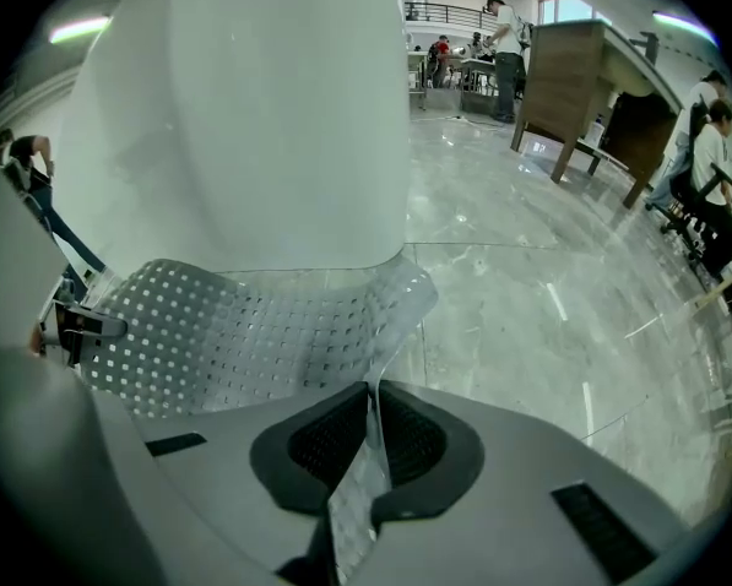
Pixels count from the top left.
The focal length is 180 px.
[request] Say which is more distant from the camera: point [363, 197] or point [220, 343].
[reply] point [220, 343]
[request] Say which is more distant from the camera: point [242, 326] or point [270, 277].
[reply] point [270, 277]
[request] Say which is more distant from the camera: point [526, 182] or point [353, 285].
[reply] point [526, 182]
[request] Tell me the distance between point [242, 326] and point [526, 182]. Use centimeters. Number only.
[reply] 102
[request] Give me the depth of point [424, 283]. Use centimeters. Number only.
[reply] 32
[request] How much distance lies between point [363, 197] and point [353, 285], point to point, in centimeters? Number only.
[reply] 15
